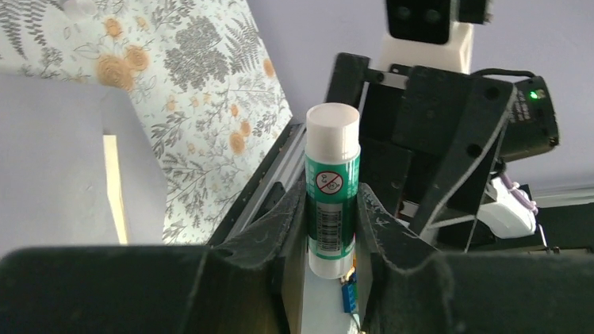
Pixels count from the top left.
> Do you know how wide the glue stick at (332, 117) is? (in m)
Probably around 0.018 meters.
